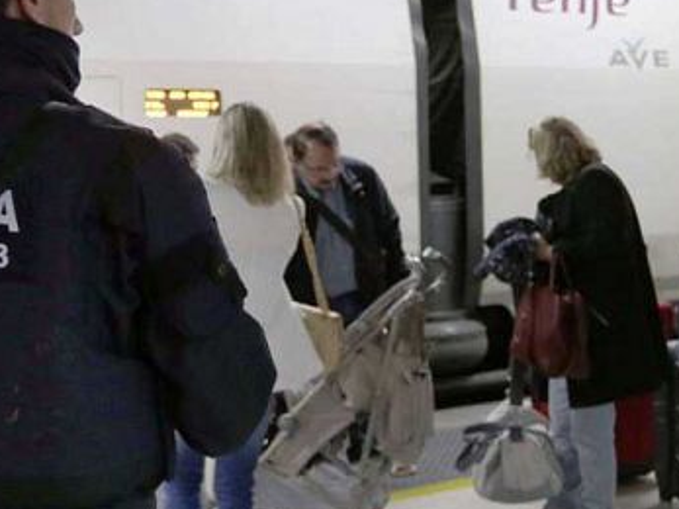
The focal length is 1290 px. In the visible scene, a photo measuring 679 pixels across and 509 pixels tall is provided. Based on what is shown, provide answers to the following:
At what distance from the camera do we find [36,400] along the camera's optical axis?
172 centimetres

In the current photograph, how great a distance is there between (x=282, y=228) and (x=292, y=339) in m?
0.35

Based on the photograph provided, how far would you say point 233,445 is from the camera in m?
1.85

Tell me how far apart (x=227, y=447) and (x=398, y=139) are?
15.6 feet

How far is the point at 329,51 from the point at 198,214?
4.64 meters

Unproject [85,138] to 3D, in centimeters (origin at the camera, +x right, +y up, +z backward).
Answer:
(-33, 15, -172)

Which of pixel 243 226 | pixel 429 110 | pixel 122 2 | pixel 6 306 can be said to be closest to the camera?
pixel 6 306

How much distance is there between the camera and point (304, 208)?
4523 mm

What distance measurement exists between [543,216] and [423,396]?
85cm

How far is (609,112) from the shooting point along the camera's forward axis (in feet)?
23.1

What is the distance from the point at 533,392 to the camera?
5079 millimetres

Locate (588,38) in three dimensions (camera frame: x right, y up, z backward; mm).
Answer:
(1356, 1181, -6949)

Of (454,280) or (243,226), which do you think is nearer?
(243,226)

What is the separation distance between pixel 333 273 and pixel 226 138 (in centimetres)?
125

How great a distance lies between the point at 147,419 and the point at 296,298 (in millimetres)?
3100

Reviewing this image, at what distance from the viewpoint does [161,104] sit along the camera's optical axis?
5.93m

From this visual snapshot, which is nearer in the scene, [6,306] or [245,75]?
[6,306]

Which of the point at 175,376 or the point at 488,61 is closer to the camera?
the point at 175,376

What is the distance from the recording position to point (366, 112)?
642 centimetres

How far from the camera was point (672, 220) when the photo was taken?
7294 millimetres

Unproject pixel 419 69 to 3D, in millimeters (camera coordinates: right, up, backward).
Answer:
(408, 940, -6527)

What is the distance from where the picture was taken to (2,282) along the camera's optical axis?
1.71m

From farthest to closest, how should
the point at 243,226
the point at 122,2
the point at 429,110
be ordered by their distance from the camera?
1. the point at 429,110
2. the point at 122,2
3. the point at 243,226
